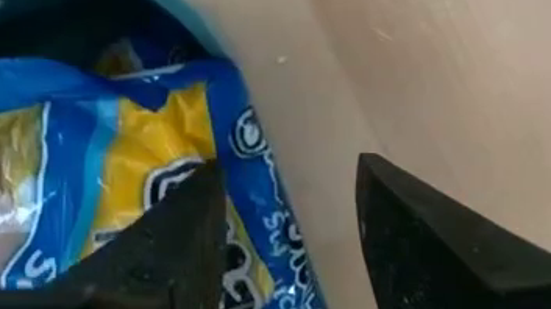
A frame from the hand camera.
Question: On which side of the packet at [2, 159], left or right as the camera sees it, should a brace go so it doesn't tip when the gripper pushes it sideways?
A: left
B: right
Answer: A: left

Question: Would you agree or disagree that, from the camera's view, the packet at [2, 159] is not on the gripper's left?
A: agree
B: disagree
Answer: B: disagree

